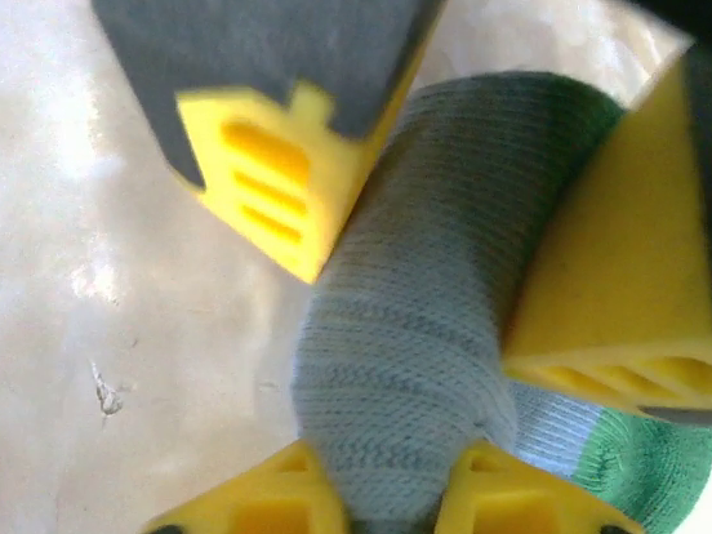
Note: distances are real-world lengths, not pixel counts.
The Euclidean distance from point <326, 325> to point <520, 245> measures 3.7cm.
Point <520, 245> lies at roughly 8.9cm from the camera.
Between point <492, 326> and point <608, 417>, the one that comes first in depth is point <492, 326>.
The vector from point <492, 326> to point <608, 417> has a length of 6.4cm.
